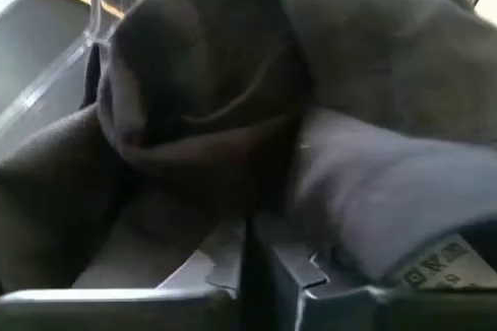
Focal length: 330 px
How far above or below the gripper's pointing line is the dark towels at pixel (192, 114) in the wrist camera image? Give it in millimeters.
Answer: 33 mm up
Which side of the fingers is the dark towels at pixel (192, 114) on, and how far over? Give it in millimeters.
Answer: 19 mm left
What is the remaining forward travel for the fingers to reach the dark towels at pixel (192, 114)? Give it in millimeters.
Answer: 12 mm
